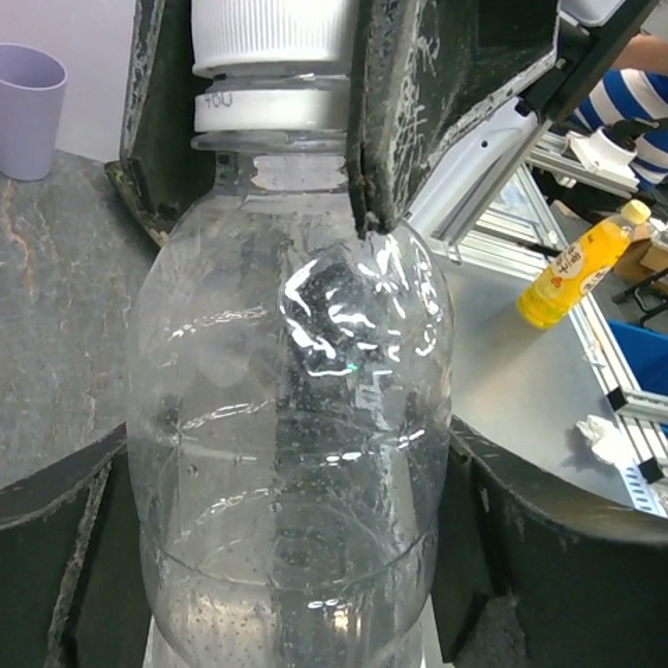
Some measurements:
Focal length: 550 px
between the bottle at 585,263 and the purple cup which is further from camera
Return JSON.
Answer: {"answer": "bottle"}
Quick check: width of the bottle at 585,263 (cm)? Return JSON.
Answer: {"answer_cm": 6.4}
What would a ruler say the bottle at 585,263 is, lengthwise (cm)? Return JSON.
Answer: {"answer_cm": 21.8}
